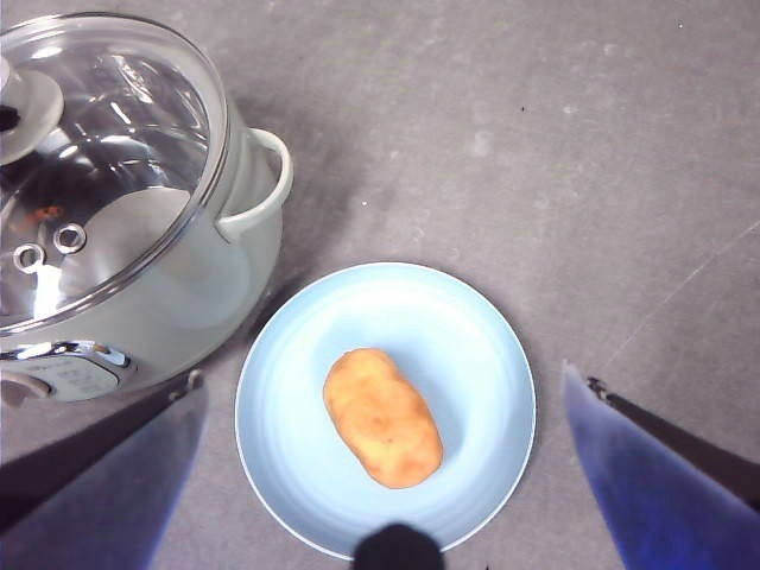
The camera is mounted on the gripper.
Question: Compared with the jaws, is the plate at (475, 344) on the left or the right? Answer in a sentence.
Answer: To bring the tool in line with the plate at (475, 344), nudge it right.

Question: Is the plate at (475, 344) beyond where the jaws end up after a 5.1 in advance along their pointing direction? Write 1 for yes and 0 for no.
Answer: 1

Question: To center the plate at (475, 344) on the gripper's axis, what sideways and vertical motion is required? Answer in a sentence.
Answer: The sideways and vertical offset from the gripper's axis to the plate at (475, 344) is 2.5 in right and 4.2 in down.

